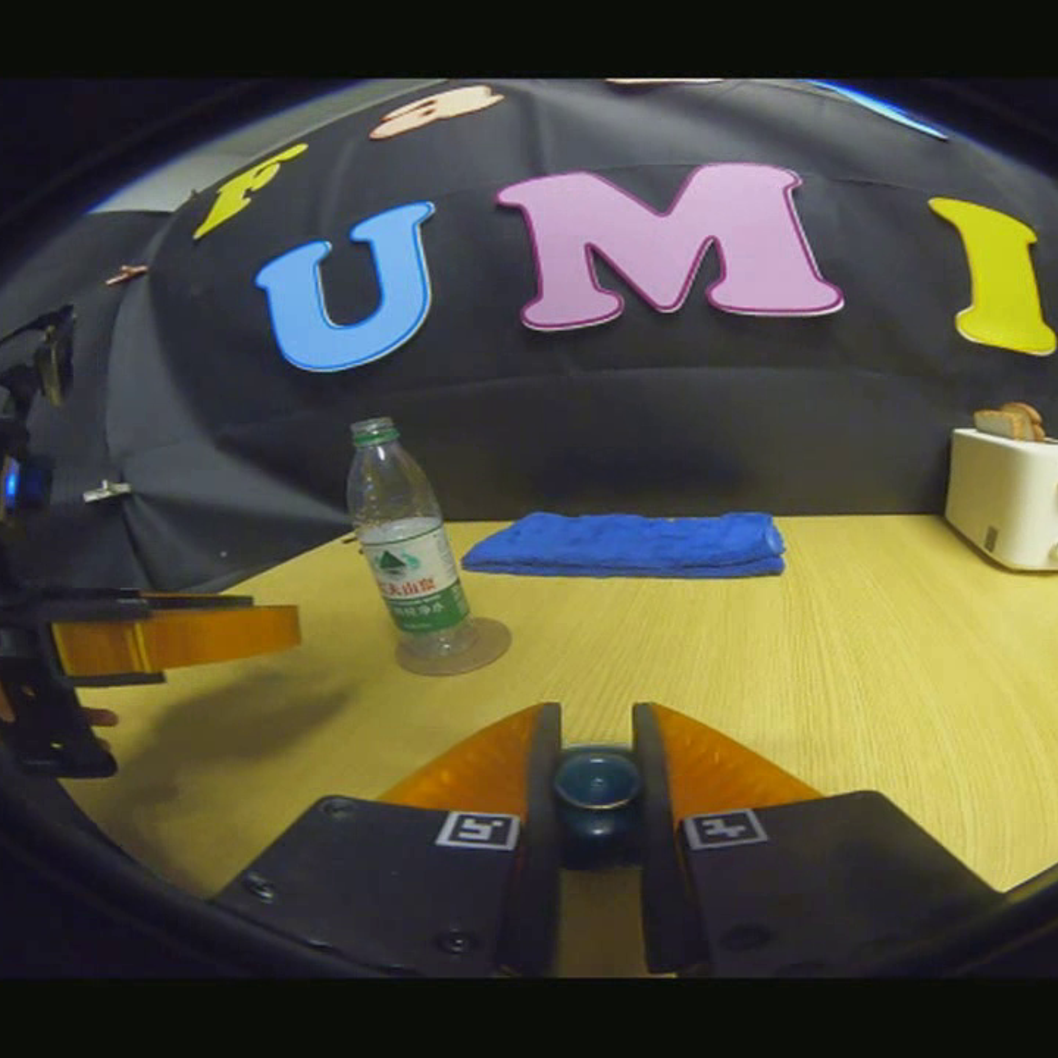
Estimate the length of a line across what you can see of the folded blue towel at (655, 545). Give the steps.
Actual size ~ 37.2 cm
Opposite edges: (473, 545), (783, 545)
Size in pixels = 783 - 473 = 310 px
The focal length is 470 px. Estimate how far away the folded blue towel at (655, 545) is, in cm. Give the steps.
Depth = focal length * actual size / size in pixels = 470 * 37.2 / 310 = 56.4 cm
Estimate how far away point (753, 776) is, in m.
0.092
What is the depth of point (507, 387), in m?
0.582
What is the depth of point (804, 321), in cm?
47.8
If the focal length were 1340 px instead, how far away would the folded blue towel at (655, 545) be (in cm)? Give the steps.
Depth = focal length * actual size / size in pixels = 1340 * 37.2 / 310 = 160.8 cm
